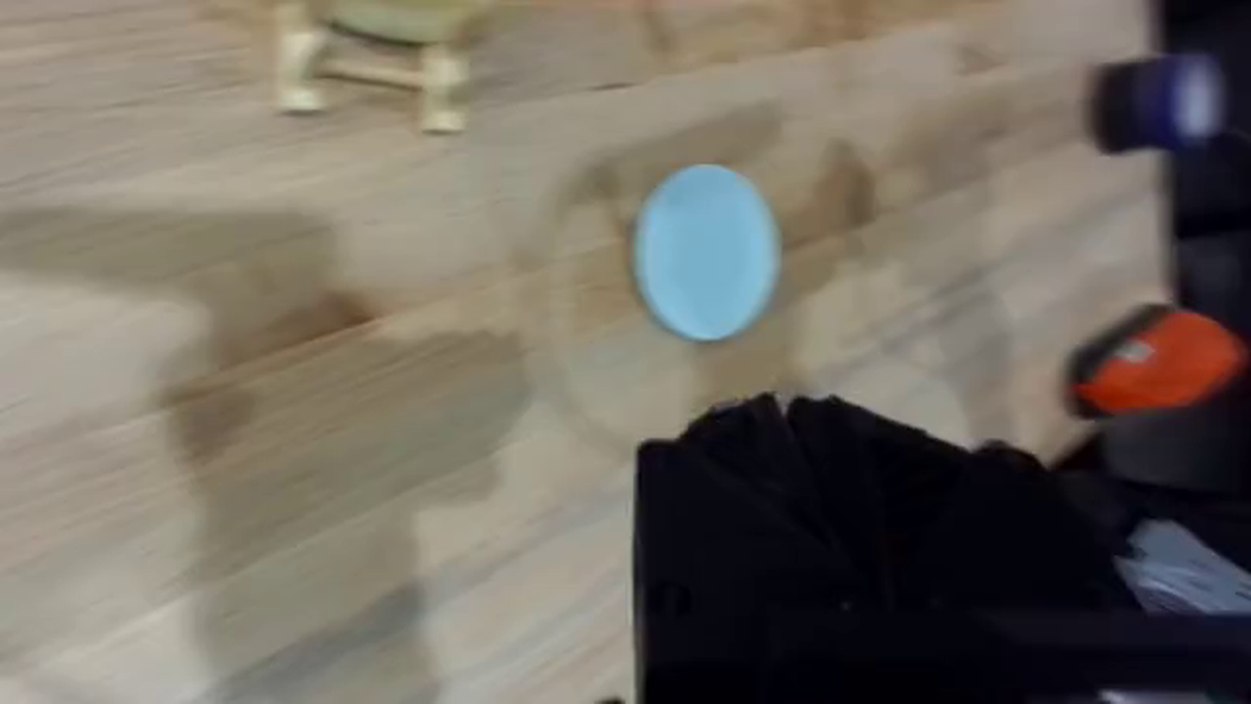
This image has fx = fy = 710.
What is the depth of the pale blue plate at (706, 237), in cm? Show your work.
Actual size ~ 11.5 cm
Edge pixels: (707, 165), (707, 341)
Apparent size = 341 - 165 = 176 px
Distance from the camera = focal length * actual size / apparent size = 710 * 11.5 / 176 = 46.4 cm
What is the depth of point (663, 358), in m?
0.466
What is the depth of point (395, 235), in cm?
36.8
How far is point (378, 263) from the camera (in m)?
0.364
